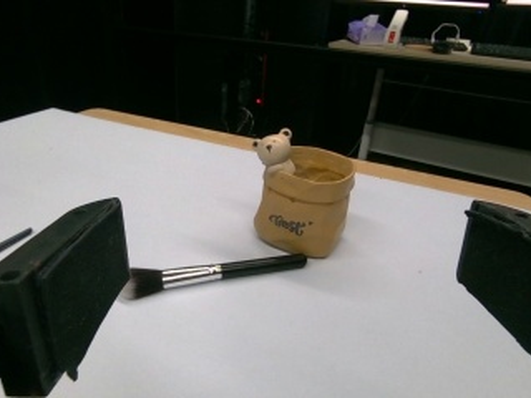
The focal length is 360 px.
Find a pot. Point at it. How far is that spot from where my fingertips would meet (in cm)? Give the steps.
Where the fingertips would meet: at (288, 219), depth ≈ 11.2 cm
Pot: at (304, 208), depth ≈ 29.2 cm
Forward = object depth - fingertip depth = 29.2 - 11.2 = 18.0 cm
Right of the fingertips ≈ 2.7 cm
Down from the fingertips ≈ 0.1 cm
Distance = √(forward² + right² + down²) = √(18.0² + 2.7² + 0.1²) = 18.2 cm
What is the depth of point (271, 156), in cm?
28.7
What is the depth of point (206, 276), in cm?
28.3
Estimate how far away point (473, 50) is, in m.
1.230
